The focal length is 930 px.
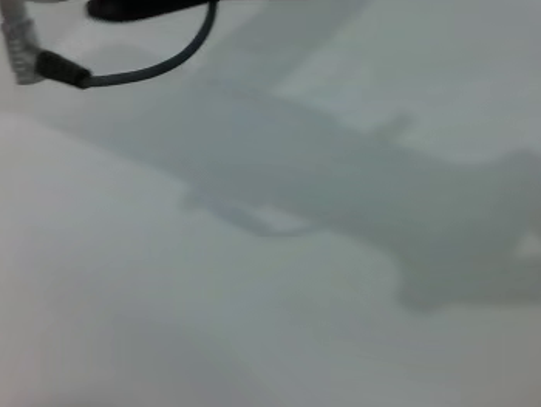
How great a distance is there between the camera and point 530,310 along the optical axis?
326 millimetres

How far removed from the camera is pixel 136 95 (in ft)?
1.43

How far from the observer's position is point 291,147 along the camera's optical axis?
0.40 meters

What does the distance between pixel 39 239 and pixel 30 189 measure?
0.098ft

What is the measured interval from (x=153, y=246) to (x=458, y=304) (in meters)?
0.12

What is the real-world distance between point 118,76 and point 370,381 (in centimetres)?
20.3

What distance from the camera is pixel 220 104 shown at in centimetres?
42.2

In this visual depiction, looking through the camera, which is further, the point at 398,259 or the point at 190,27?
the point at 190,27

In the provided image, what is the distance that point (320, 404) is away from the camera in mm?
318

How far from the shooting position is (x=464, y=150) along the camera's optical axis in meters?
0.38

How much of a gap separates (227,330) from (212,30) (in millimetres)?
172

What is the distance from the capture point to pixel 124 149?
416mm

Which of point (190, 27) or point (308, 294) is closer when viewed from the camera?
point (308, 294)

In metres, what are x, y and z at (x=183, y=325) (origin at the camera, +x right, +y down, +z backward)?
(-0.032, 0.045, -0.349)

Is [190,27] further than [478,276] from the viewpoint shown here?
Yes

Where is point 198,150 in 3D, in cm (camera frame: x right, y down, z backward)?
(-3.1, -2.3, -40.6)

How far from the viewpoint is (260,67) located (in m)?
0.43

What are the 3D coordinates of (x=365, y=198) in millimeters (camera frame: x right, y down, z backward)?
(38, -2, -372)

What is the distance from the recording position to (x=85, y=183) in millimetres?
407

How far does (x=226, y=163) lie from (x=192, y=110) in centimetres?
3.9

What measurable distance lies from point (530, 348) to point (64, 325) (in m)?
0.17
